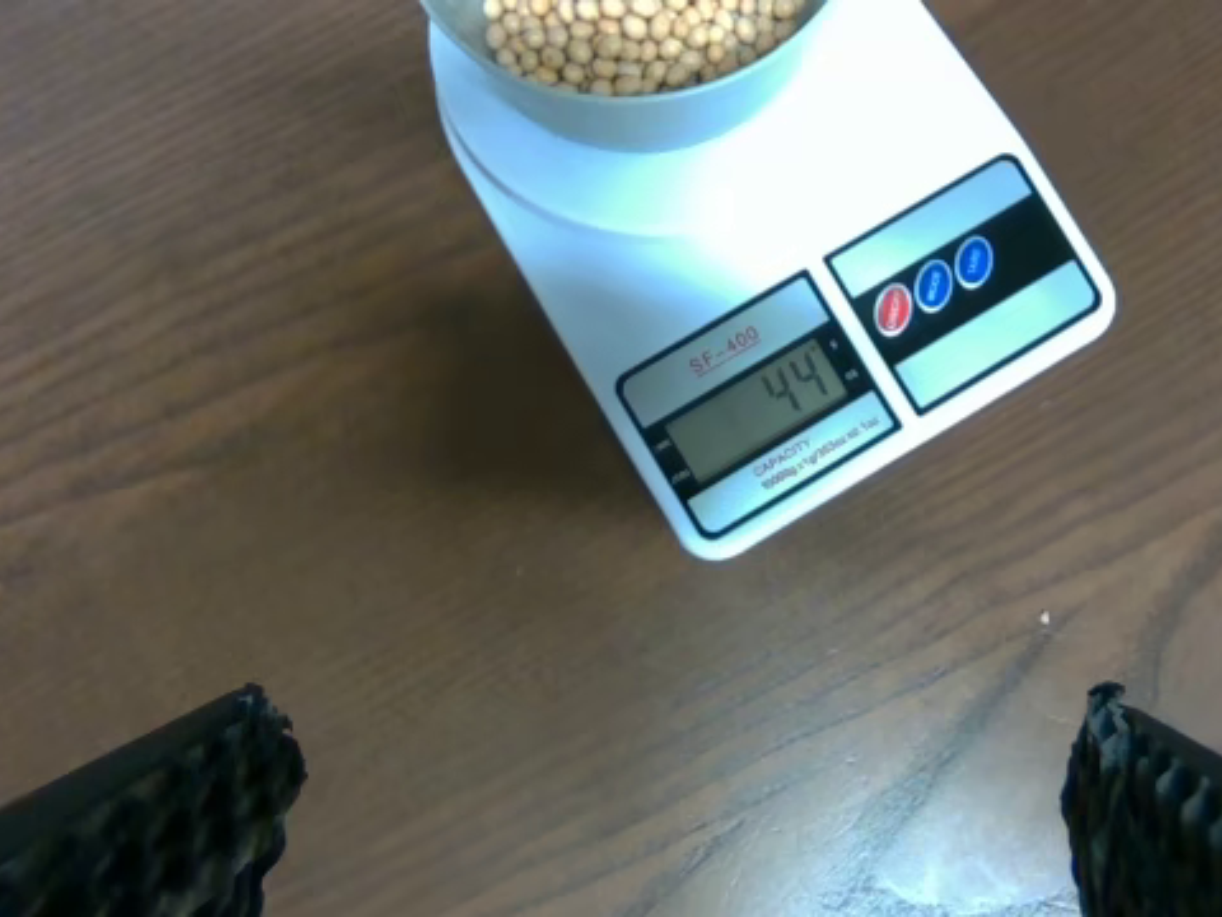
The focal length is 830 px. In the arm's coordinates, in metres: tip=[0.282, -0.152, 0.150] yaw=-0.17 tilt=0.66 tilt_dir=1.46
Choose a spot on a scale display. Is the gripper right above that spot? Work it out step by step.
Scale display: pixel (765, 403)
Spot straight below the gripper: (704, 677)
Error right in the image ≈ 0.018 m
Error up in the image ≈ 0.079 m
Image right, in the arm's axes = (cos(yaw), sin(yaw)) = (cos(-0.17), sin(-0.17)) = (0.986, -0.169)
Image up, in the arm's axes = (-sin(yaw), cos(yaw)) = (0.169, 0.986)
Move = error right * image right + error up * image up = 0.018 * (0.986, -0.169) + 0.079 * (0.169, 0.986) = (0.031, 0.075) m
Target = tip + move = (0.282, -0.152) + (0.031, 0.075) = (0.313, -0.077) m
Distance to move = sqrt(0.031^2 + 0.075^2) = 0.081 m
Lined up (within 0.02 m)? 0.081 >= 0.02, so no
